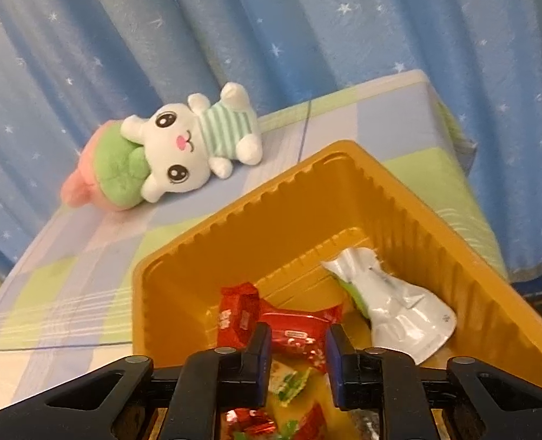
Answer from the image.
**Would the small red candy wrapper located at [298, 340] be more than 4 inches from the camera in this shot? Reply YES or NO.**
YES

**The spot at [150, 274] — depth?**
12.9 inches

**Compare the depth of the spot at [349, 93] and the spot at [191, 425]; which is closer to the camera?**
the spot at [191, 425]

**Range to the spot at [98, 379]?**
3.1 inches

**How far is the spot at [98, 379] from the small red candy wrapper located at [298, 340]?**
7.3 inches

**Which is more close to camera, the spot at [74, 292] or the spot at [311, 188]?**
the spot at [311, 188]

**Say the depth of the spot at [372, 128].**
18.3 inches

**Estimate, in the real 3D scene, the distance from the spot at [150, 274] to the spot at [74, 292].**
10.0 inches

